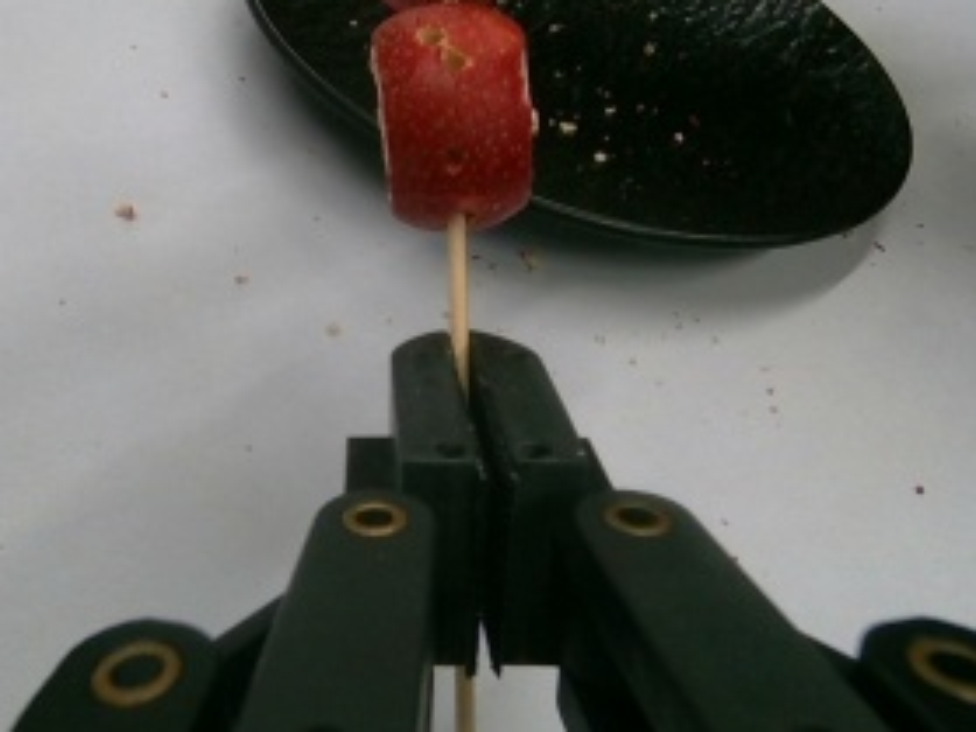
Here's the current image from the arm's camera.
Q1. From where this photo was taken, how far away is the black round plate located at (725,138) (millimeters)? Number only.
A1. 224

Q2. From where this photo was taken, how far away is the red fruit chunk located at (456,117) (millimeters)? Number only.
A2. 84

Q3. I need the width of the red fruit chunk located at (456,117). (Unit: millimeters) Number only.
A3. 17

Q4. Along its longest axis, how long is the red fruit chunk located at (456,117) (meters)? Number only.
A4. 0.025

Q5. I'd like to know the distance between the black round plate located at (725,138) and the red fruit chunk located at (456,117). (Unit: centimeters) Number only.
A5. 17.3

